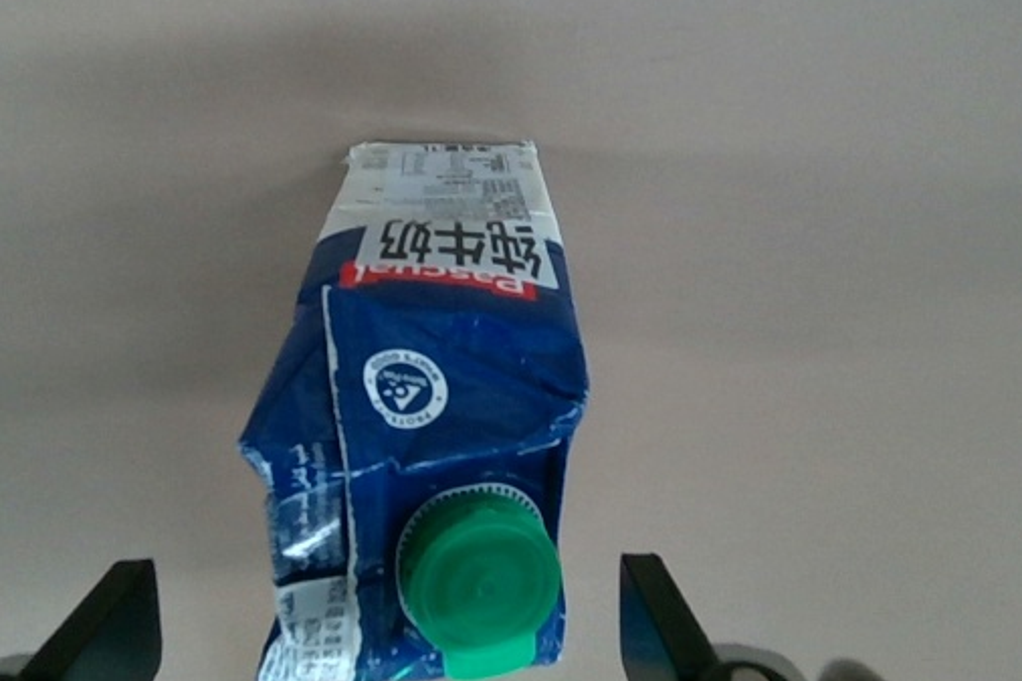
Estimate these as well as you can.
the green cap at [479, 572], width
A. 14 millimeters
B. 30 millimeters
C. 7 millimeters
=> B
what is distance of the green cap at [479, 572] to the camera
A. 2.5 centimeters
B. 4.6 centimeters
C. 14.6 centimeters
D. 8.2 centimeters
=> C
